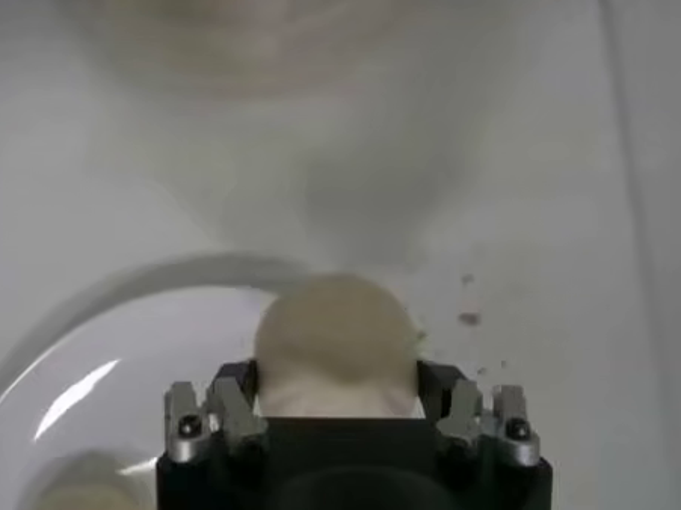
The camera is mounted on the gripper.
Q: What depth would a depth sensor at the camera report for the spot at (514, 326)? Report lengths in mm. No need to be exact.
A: 384 mm
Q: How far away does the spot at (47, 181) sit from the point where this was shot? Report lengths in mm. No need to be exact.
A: 334 mm
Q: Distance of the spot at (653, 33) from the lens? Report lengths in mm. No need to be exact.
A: 444 mm
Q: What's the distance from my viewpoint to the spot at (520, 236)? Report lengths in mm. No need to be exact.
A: 396 mm
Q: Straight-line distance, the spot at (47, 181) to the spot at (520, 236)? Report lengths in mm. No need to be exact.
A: 353 mm
